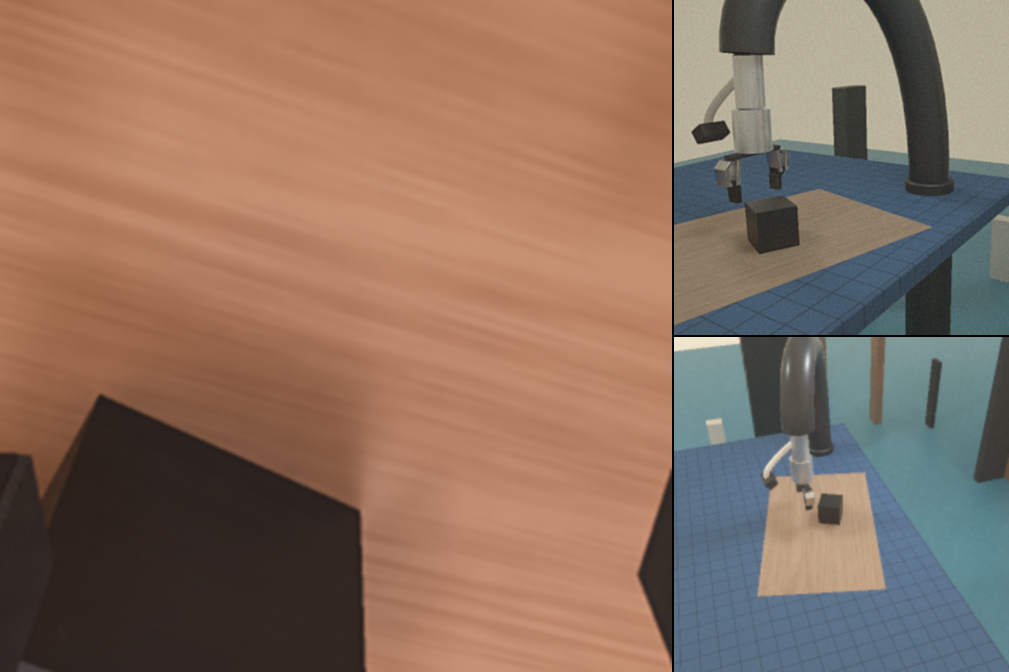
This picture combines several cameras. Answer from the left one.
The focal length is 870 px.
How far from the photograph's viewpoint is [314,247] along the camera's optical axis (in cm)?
14.3

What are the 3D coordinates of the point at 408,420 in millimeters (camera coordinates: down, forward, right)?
(16, 162, 13)

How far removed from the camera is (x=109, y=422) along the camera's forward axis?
154 millimetres

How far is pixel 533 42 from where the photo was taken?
12.5 centimetres

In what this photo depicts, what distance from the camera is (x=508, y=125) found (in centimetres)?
13.1

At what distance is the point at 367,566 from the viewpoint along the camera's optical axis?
7.20 inches

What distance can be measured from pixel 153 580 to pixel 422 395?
5.7cm

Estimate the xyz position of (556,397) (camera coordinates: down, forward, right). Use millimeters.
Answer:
(11, 159, 40)

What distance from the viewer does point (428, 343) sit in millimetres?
153

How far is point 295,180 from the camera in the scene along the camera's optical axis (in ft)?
0.447

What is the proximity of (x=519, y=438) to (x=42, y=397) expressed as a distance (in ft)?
0.291

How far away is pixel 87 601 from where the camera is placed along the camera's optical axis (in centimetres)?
12.4

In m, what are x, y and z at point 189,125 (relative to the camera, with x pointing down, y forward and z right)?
(-0.032, 0.131, -0.022)

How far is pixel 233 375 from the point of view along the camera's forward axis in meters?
0.156

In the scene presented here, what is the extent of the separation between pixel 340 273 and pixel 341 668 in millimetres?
64

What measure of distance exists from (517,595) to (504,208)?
3.58 inches

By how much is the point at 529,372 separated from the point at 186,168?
0.069 m
